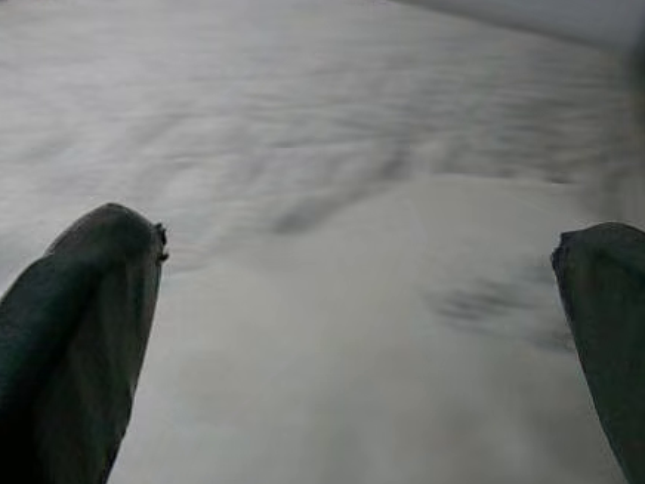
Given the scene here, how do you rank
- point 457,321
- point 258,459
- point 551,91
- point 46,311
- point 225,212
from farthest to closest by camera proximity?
point 551,91 > point 225,212 > point 457,321 > point 258,459 > point 46,311

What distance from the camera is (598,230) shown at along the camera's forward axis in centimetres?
9.8

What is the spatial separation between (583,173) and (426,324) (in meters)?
0.582

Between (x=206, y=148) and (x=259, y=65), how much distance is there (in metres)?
0.248

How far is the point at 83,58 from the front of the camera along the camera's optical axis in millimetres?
887

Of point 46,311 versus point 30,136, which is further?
point 30,136

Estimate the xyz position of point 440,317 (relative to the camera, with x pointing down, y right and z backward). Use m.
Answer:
(0.043, 0.068, -0.352)

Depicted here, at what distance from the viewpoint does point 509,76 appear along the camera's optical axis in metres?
1.015

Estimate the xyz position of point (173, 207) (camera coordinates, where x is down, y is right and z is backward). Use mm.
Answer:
(-37, -163, -656)

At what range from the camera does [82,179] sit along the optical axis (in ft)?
2.208

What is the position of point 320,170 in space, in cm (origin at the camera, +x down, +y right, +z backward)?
(-8.9, -0.3, -75.0)

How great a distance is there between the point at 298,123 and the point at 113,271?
2.513 ft

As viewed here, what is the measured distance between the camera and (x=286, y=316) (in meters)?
0.345

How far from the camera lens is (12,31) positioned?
3.033 feet

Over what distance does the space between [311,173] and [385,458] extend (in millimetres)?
494

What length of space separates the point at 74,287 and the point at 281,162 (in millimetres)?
691

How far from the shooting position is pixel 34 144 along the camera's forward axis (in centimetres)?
71.3

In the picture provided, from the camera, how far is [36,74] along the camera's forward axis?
0.836m

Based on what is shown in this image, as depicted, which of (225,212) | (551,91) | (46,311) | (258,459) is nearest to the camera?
(46,311)

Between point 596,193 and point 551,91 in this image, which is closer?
point 596,193

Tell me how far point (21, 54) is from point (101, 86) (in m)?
0.156

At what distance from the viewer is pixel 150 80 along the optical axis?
863mm

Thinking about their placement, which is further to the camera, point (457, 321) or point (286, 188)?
point (286, 188)
